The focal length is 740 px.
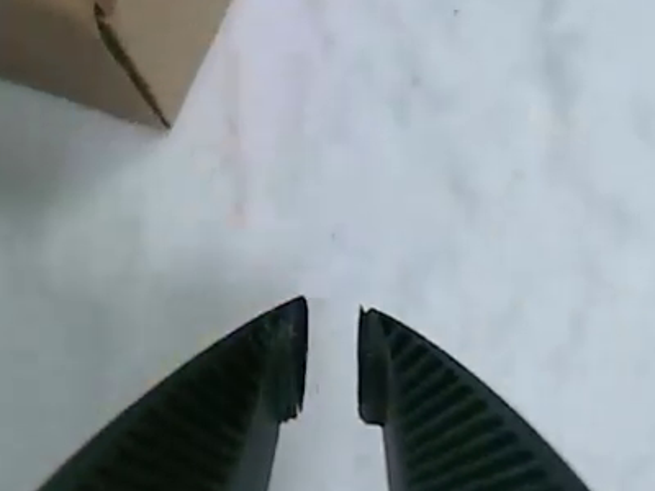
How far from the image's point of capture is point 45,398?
174 mm

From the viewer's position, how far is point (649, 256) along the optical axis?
0.171 meters

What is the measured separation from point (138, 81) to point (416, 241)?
0.074m

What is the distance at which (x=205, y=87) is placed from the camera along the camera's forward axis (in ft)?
0.628

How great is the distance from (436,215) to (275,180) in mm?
40

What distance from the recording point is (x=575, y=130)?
179 mm

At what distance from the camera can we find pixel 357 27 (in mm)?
194

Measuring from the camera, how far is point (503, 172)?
0.585ft

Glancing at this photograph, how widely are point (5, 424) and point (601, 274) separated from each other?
0.464ft

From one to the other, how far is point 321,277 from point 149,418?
0.255ft

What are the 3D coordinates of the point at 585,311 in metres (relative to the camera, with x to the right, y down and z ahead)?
(0.060, 0.016, 0.170)

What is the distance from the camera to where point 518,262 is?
0.173 metres

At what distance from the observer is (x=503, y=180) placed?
0.178 meters

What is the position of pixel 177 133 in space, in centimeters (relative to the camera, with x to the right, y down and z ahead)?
(-3.8, -2.8, 18.8)

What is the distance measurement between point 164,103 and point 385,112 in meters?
0.054

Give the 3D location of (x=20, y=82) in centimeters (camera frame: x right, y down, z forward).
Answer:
(-7.8, -4.2, 19.3)

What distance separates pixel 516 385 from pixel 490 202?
0.044 m

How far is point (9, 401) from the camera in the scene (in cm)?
17.5
